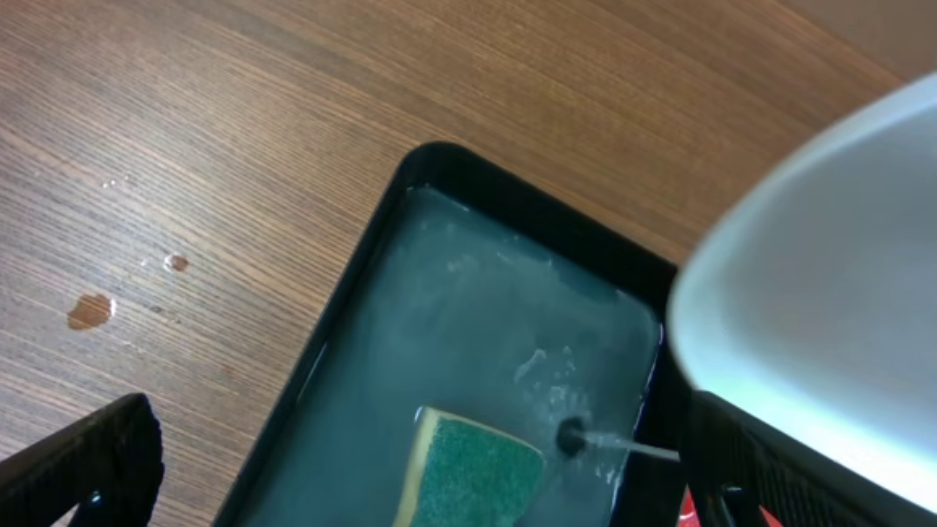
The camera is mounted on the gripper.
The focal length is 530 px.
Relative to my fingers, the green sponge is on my right.
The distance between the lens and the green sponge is 23 centimetres.
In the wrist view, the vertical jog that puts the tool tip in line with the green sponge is 12 centimetres down.
